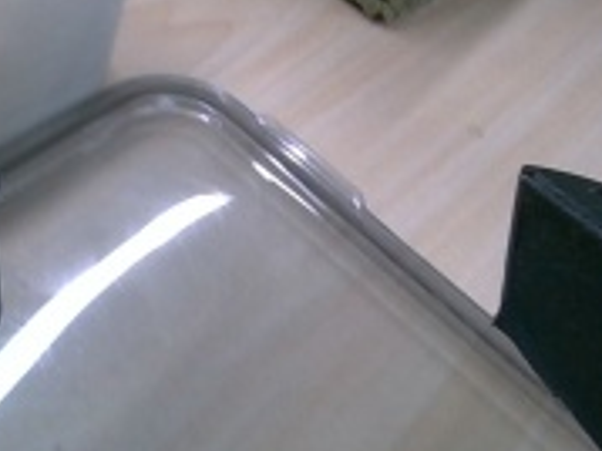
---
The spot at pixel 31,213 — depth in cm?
19.1

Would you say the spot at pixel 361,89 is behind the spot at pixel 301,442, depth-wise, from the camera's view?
Yes

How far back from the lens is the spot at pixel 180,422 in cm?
17.5

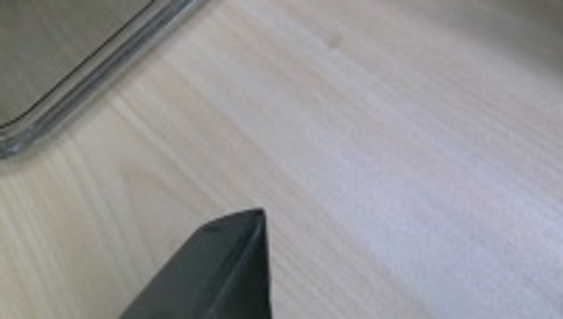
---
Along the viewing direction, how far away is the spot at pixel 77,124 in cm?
25.0

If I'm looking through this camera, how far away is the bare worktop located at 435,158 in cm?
15.9

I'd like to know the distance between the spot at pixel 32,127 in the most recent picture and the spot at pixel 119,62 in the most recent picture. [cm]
4.0

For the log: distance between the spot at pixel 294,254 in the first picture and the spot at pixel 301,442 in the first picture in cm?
5.3

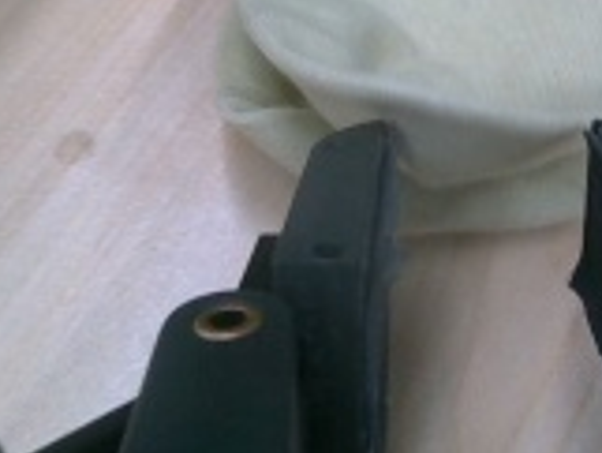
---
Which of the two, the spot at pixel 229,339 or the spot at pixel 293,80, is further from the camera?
spot at pixel 293,80

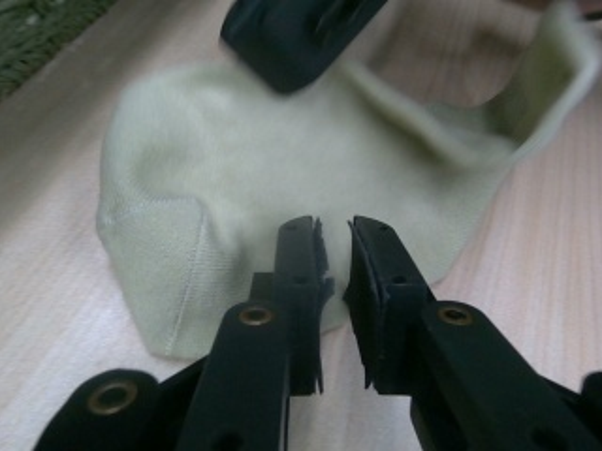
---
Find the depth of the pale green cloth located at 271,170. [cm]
11.6

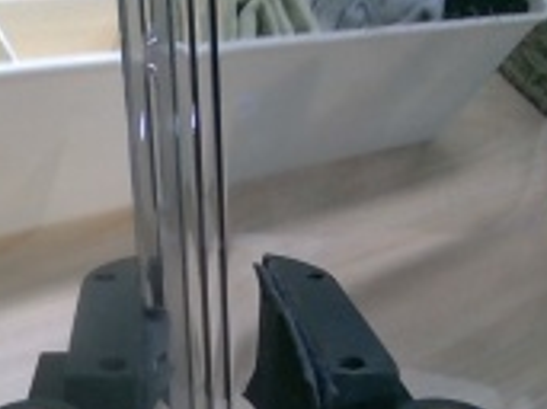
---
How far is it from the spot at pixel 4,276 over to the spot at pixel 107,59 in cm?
7.8

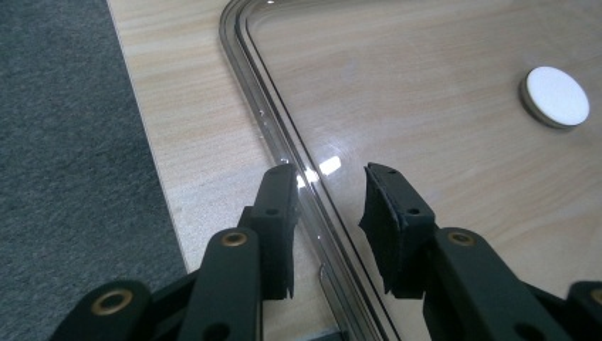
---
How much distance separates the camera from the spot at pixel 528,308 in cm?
4.9

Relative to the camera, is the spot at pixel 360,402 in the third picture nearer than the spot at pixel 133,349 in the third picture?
Yes

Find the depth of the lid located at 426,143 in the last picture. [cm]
13.5

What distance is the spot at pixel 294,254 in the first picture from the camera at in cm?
21.2

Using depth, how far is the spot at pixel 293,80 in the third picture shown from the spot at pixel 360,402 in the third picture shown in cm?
5.4

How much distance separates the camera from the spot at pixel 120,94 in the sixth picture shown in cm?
80.9

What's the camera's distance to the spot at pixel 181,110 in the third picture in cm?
14.3

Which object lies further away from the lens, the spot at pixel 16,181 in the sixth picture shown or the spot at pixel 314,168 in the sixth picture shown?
spot at pixel 16,181 in the sixth picture shown

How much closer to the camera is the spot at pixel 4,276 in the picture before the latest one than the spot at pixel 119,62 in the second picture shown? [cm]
5.1

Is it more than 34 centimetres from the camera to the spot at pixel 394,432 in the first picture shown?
No

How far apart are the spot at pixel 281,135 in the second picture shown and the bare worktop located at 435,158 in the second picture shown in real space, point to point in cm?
5.3

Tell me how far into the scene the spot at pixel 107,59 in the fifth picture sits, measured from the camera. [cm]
17.4

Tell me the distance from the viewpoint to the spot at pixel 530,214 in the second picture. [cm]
13.6

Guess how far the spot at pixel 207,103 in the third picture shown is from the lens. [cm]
14.4

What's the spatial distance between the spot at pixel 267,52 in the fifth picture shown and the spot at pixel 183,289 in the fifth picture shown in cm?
15.1

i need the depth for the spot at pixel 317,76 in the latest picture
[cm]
13.7

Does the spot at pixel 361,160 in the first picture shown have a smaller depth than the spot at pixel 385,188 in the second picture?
No

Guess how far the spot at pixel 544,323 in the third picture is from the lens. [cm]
12.9

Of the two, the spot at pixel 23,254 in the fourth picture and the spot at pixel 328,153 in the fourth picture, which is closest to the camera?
spot at pixel 23,254 in the fourth picture

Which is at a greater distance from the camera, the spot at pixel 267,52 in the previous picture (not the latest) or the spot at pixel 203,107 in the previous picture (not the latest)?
spot at pixel 267,52 in the previous picture (not the latest)

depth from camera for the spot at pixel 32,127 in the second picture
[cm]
25.1

